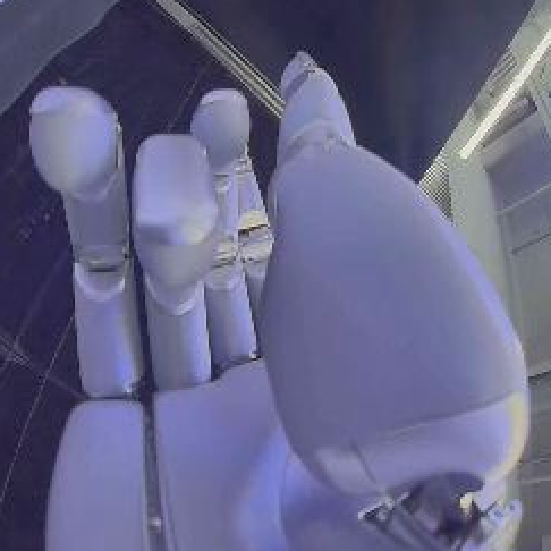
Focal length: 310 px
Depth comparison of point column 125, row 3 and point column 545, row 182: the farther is point column 545, row 182.
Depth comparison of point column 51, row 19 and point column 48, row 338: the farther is point column 48, row 338.
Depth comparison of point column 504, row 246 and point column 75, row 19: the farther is point column 504, row 246.
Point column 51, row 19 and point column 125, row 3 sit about 846 mm from each other.
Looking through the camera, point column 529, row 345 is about 1920 mm away.
